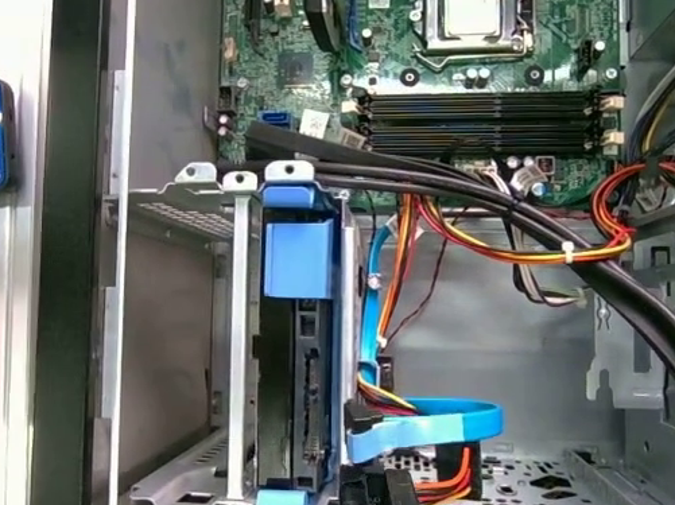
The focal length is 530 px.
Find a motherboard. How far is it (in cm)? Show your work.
Position in the image: (461, 58)
Endpoints: (221, 79), (620, 79)
Span in the image = 620 − 221 = 399 px
Physical span ≈ 24.2 cm
Depth = focal length × physical span / span in the image = 530 × 24.2 / 399 = 32.1 cm
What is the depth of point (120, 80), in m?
0.185
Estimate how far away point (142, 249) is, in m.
0.245
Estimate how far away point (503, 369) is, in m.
0.326
